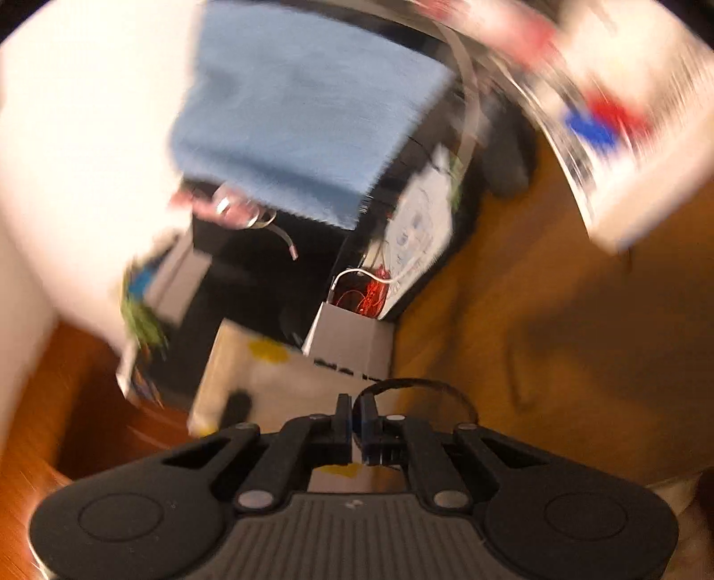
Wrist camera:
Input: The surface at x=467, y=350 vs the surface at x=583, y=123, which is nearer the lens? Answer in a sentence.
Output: The surface at x=583, y=123 sits closer.
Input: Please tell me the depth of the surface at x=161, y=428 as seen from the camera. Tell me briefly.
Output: 221.5 cm from the camera.
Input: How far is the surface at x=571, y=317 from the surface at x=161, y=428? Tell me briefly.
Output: About 276.6 cm apart.
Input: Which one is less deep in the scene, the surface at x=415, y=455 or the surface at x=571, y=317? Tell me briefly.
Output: Should be the surface at x=415, y=455.
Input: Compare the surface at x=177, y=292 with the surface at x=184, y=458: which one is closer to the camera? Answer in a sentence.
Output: The closer one is the surface at x=184, y=458.
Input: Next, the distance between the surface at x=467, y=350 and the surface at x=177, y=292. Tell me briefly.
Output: Straight line: 71.3 cm.
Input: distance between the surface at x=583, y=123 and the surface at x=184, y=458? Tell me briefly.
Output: Close to 22.0 cm.
